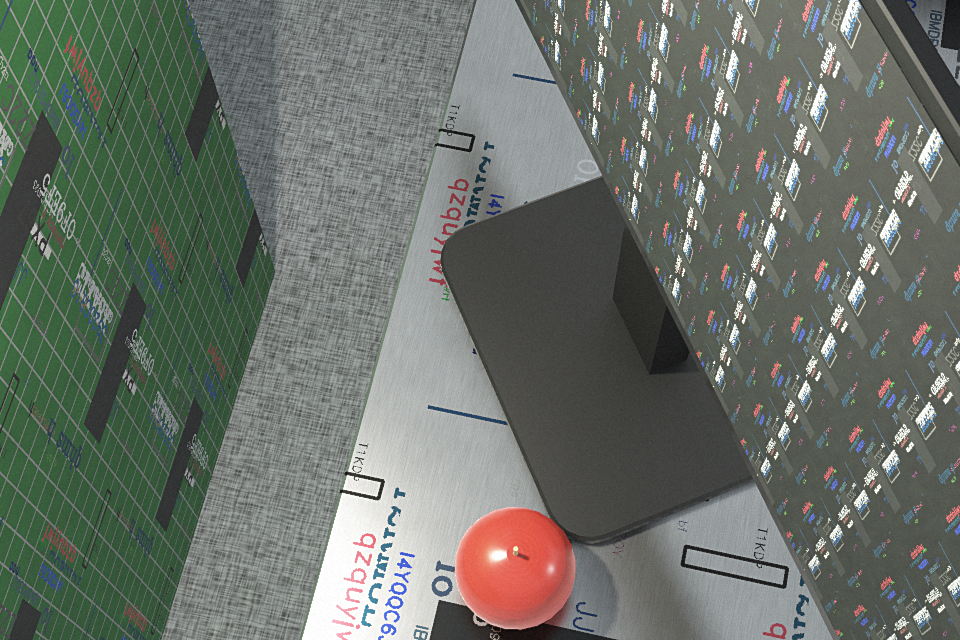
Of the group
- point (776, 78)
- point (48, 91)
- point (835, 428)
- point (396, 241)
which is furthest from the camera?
point (396, 241)

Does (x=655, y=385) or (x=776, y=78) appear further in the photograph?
(x=655, y=385)

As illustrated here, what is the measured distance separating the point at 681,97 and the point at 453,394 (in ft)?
1.09

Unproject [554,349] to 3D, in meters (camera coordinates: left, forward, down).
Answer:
(-0.046, 0.928, 0.018)

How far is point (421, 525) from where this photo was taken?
89.5cm

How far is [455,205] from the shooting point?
0.98 m

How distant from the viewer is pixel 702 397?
2.998 feet

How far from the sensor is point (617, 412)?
91.1 cm

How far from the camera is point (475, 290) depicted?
944 mm

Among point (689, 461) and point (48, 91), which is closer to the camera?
point (689, 461)

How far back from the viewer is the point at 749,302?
0.65 metres

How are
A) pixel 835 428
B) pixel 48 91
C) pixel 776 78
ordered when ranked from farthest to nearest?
1. pixel 48 91
2. pixel 835 428
3. pixel 776 78

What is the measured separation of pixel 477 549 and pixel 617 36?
0.29 metres

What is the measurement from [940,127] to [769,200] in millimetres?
154

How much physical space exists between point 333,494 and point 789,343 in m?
1.15

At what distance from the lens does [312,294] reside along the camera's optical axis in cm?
182.0

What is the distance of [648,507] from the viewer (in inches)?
34.93

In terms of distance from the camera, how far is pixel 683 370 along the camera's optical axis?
92.1cm

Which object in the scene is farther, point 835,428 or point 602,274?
point 602,274

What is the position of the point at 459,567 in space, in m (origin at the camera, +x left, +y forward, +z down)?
(0.011, 0.839, 0.137)

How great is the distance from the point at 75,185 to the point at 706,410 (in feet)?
1.74

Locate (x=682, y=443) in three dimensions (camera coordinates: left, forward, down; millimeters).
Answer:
(-120, 902, 73)

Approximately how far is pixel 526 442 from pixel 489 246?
0.13 metres
